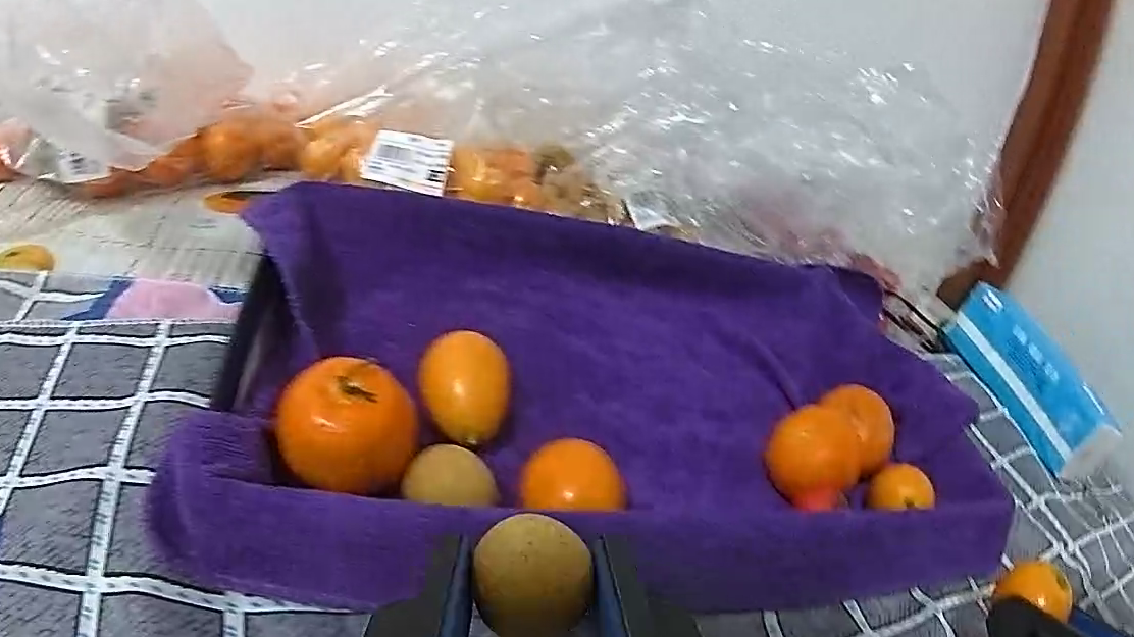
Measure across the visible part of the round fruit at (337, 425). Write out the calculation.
Actual size ≈ 4.2 cm
Edge pixels: (273, 425), (417, 425)
Size in the image = 417 - 273 = 144 px
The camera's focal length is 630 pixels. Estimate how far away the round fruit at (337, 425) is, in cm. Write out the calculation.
Depth = focal length × actual size / size in the image = 630 × 4.2 / 144 = 18.4 cm
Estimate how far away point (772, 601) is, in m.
0.193
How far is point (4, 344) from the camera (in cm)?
19.2
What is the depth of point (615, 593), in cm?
9.8
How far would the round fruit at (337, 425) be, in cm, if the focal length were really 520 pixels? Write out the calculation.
Depth = focal length × actual size / size in the image = 520 × 4.2 / 144 = 15.2 cm
